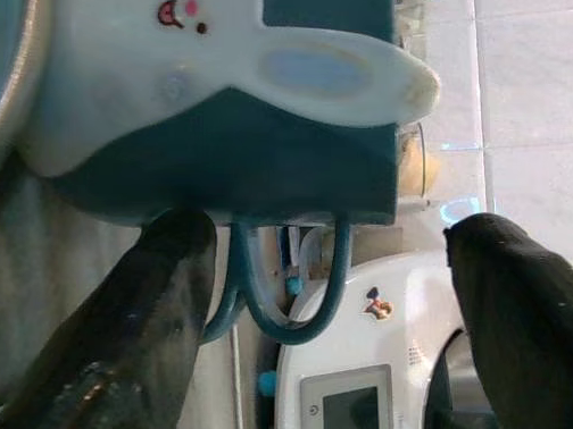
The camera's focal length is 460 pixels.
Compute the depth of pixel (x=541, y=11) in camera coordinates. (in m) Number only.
0.567
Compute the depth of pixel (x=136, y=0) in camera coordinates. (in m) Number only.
0.093
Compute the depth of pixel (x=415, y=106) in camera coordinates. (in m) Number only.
0.093
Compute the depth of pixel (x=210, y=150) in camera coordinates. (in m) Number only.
0.102
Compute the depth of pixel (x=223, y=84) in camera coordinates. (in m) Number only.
0.095
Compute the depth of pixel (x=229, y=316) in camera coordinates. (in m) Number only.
0.115
